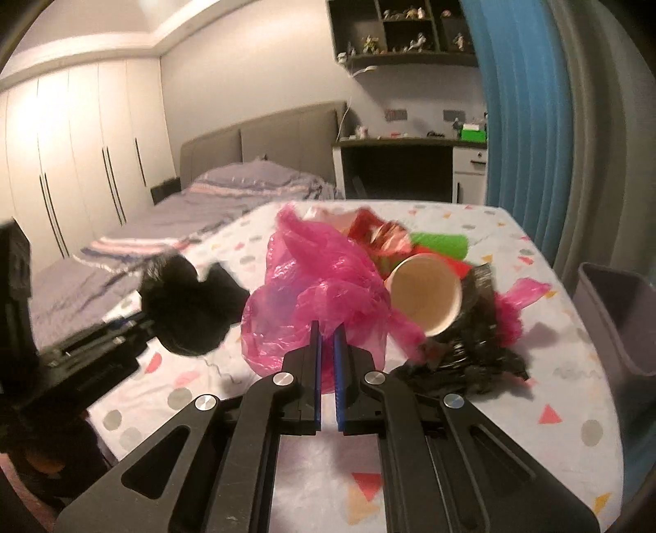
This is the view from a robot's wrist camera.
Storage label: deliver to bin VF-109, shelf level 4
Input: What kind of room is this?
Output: a bedroom
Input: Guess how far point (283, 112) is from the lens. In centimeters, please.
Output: About 173.6 centimetres.
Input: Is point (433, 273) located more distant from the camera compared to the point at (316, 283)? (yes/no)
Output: Yes.
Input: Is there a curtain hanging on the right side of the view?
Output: Yes, there is
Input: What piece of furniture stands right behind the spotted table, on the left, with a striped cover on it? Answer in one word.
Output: bed
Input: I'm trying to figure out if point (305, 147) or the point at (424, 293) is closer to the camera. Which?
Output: The point at (424, 293).
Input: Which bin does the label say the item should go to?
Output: VF-109
